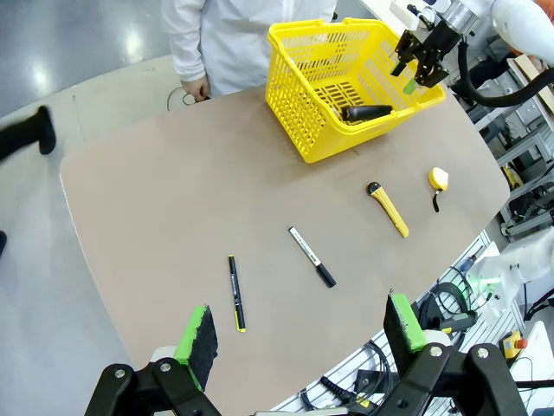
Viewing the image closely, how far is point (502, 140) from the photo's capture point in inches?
95.91

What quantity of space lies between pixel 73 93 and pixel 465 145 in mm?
1946

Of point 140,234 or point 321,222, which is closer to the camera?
point 140,234

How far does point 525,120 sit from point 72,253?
4.18 meters

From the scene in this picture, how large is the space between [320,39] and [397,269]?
51.9 cm

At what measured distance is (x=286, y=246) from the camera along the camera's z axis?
1.904 feet

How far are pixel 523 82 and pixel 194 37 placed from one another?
6.849ft

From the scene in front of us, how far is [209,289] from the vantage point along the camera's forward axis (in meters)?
0.52

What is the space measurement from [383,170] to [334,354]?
43.1 centimetres

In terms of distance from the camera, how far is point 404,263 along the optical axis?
0.65 metres

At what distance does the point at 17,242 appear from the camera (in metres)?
1.13

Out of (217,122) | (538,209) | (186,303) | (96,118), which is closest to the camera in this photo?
(186,303)

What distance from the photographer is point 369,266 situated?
61.6cm

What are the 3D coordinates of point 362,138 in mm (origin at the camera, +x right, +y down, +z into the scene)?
(183, -153, 630)

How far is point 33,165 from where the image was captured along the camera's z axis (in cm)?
126.6

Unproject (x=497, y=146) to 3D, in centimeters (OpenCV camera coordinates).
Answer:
(206.4, -60.6, 235.9)

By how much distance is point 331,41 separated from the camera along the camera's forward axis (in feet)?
2.03

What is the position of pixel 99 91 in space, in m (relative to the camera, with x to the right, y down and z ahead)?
(-1.012, -0.691, 1.525)

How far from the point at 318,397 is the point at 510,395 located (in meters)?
0.68

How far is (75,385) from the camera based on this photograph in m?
1.02

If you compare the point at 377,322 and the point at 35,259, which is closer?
the point at 377,322

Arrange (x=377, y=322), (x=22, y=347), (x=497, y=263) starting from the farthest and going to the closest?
1. (x=22, y=347)
2. (x=497, y=263)
3. (x=377, y=322)

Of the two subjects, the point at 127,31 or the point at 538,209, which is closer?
the point at 127,31
